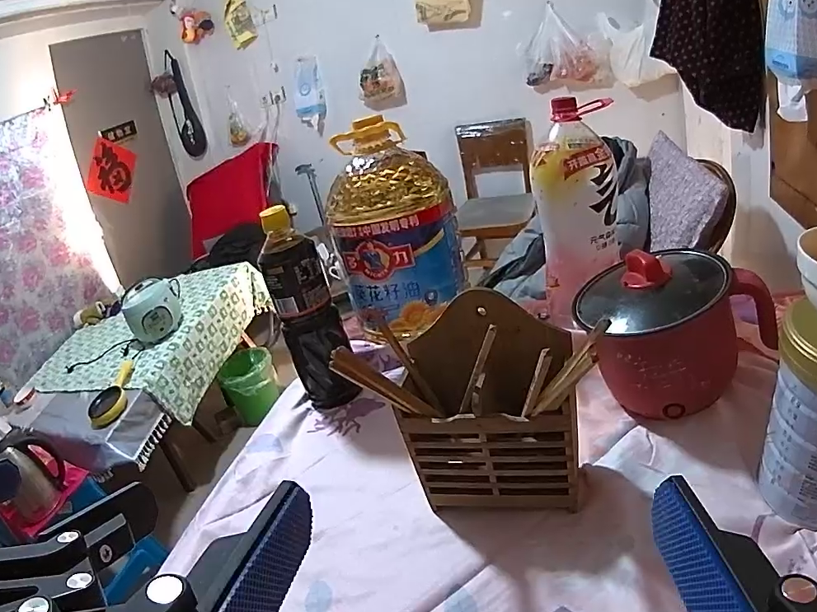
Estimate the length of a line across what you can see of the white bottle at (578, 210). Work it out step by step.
Physical span ≈ 9.2 cm
Edge pixels: (539, 213), (615, 208)
Apparent span = √((615 - 539)² + (213 - 208)²) = 76 px
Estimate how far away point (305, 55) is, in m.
2.309
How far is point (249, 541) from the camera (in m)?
0.099
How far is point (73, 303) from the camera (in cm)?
191.6
